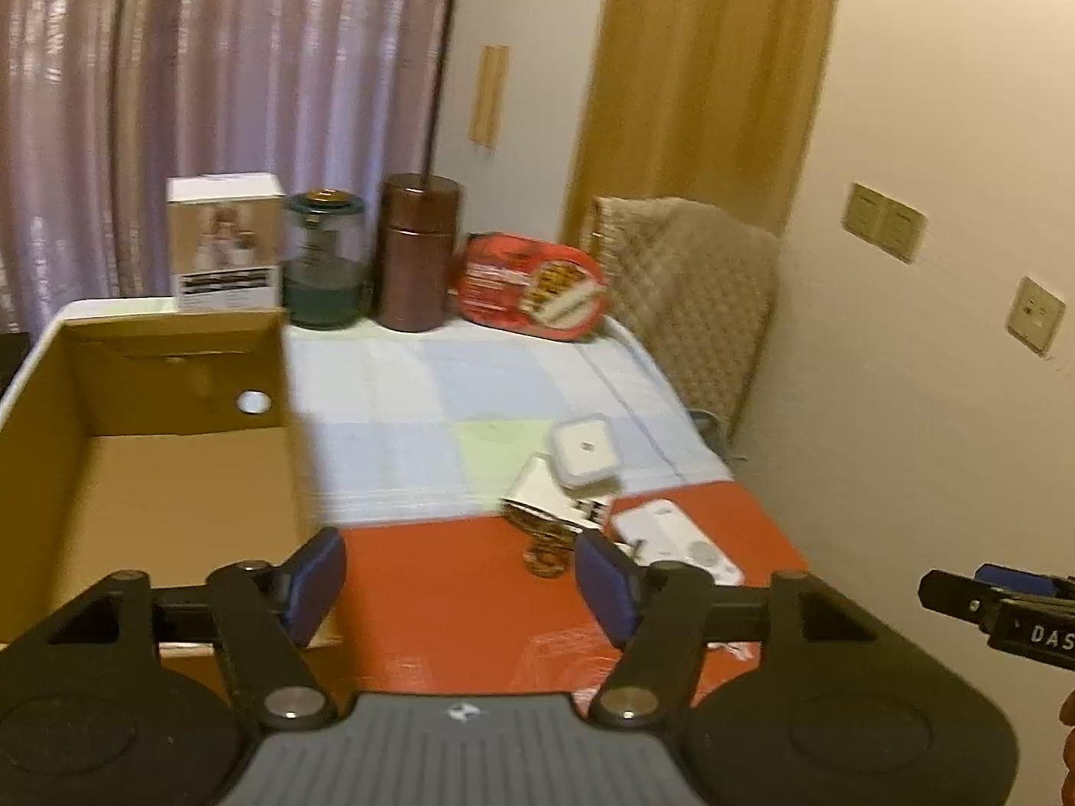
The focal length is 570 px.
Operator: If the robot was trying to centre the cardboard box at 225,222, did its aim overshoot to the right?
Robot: yes
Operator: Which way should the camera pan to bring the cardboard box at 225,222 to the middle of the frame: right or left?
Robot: left
